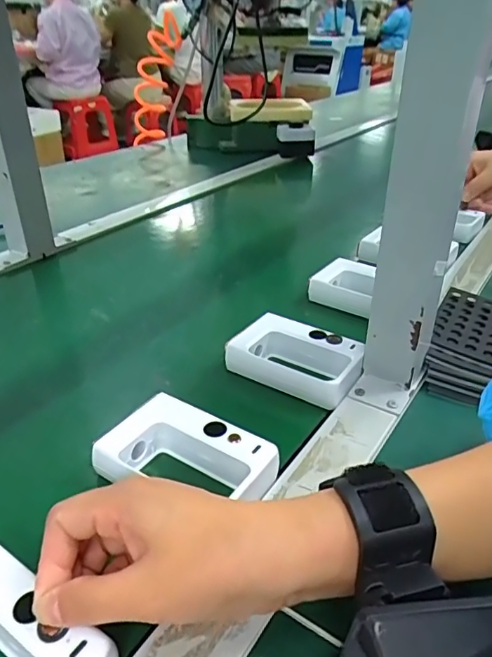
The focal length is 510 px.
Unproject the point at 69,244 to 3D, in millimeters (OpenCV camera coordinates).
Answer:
(-207, -98, 600)

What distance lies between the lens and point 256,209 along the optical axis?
966mm

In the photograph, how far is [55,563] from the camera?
221mm

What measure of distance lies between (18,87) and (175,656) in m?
0.466

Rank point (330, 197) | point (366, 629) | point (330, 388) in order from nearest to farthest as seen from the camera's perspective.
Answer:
point (366, 629) < point (330, 388) < point (330, 197)

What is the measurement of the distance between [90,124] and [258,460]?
211.9cm

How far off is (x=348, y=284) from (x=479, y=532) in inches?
12.54

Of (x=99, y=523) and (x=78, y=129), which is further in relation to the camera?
(x=78, y=129)

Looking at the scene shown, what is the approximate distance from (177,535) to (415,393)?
23.9 centimetres

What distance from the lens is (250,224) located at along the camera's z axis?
0.983 meters

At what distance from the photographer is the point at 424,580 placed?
210 mm

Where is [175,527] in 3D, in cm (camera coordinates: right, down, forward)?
(-2.8, 7.8, 20.3)

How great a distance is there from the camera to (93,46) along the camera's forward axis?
184.6 centimetres

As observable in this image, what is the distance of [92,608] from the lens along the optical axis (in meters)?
0.206

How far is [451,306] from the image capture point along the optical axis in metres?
0.454

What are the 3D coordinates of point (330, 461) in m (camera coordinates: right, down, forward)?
(0.053, 0.084, 0.325)

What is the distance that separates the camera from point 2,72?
1.475ft

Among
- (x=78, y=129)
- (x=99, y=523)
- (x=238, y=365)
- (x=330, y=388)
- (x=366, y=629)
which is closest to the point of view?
(x=366, y=629)

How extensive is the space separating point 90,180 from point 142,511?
2.174ft

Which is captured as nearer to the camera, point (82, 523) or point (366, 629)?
point (366, 629)

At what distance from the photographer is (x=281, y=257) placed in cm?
101.1

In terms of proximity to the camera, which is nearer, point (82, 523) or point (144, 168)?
point (82, 523)

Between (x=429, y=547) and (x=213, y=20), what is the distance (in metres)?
0.771
